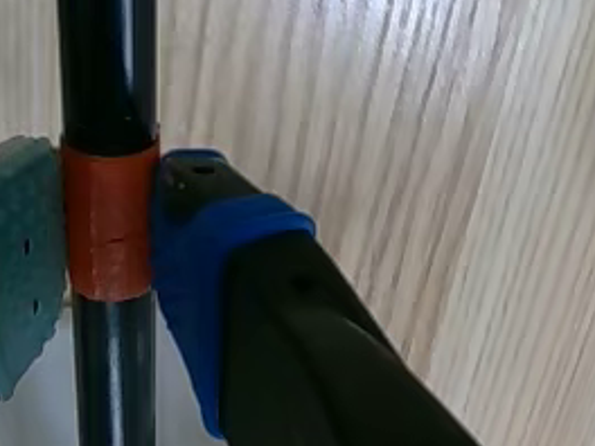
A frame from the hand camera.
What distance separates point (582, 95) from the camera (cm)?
about 19.2cm
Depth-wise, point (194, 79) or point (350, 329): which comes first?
point (350, 329)
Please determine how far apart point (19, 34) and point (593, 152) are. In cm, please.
about 12.9cm
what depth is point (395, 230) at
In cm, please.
about 19.4cm
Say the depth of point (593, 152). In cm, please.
about 20.3cm
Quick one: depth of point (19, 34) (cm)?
about 13.7cm
